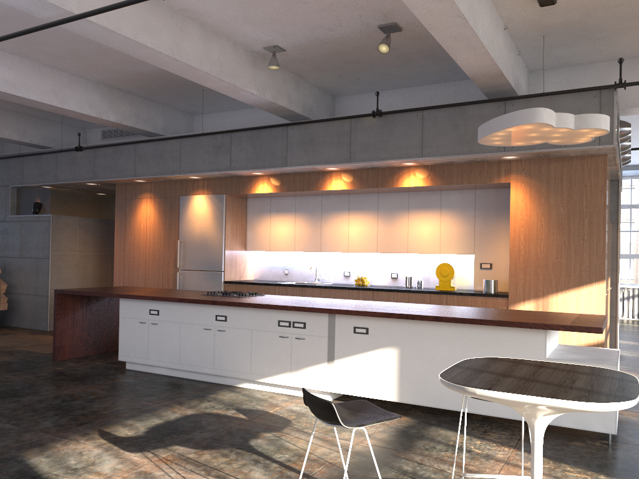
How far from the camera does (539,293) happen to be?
6660 mm

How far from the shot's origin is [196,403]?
17.8ft

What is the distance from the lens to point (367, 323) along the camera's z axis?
539 centimetres

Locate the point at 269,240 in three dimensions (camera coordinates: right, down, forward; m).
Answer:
(-1.22, -0.18, 9.17)

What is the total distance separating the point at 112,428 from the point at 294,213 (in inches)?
194

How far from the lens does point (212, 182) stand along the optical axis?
9041 mm

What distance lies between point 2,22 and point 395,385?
5738mm

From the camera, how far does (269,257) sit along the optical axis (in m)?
9.45

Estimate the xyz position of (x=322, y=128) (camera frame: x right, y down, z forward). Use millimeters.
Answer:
(-276, -1683, 7532)

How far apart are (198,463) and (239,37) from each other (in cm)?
465

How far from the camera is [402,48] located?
21.6 feet

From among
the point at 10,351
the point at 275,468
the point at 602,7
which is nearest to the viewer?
the point at 275,468

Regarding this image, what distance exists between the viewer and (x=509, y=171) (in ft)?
22.5

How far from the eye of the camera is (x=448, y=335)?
197 inches

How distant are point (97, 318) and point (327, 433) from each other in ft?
15.7

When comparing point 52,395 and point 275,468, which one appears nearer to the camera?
point 275,468

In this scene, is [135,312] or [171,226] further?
[171,226]

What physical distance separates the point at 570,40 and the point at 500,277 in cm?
301

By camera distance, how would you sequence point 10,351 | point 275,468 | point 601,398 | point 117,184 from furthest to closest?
point 117,184 → point 10,351 → point 275,468 → point 601,398

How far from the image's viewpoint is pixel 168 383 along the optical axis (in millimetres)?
6270

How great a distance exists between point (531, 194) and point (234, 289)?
4.71 m

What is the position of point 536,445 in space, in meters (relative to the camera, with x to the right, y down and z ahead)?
(0.89, 0.89, 2.53)

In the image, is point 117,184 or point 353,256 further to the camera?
point 117,184
